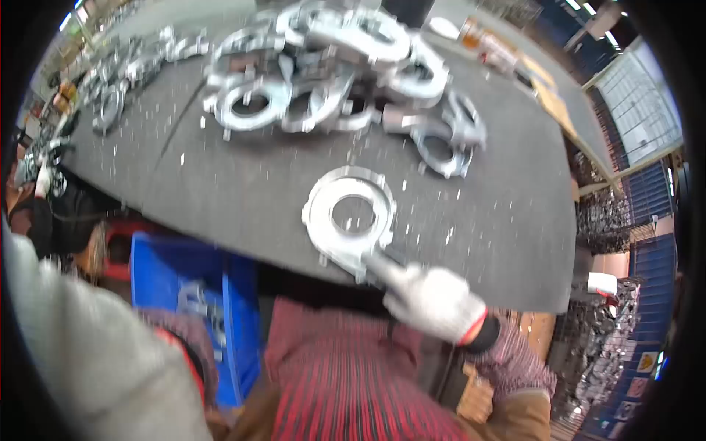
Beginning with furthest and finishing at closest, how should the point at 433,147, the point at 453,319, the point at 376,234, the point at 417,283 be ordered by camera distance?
the point at 433,147, the point at 376,234, the point at 417,283, the point at 453,319

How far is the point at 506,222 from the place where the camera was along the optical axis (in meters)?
0.444

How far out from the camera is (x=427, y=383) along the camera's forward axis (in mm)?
1021

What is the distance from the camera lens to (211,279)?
750 millimetres

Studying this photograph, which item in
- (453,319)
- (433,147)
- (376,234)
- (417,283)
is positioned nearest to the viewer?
(453,319)

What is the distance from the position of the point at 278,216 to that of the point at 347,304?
280mm

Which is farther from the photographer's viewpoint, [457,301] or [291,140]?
[291,140]

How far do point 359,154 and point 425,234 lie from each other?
200 mm

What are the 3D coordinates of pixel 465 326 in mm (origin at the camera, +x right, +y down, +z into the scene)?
(145, 130, 229)

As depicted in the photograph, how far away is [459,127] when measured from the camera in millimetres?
382

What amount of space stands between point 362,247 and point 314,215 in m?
0.101

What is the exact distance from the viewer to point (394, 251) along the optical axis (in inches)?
15.29

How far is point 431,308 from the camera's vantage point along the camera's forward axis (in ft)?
0.850

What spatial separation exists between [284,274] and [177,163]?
386 mm

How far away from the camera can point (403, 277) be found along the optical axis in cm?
29.2

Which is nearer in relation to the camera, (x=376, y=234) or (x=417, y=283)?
(x=417, y=283)

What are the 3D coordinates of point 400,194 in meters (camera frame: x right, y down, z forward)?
(0.100, -0.051, 0.422)

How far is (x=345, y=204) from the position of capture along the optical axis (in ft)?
1.325

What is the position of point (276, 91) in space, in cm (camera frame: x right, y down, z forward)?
(-14.3, -26.1, 39.0)

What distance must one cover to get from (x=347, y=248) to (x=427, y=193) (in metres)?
0.191

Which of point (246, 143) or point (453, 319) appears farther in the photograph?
point (246, 143)

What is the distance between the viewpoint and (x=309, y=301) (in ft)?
1.746

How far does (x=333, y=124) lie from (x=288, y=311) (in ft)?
1.433
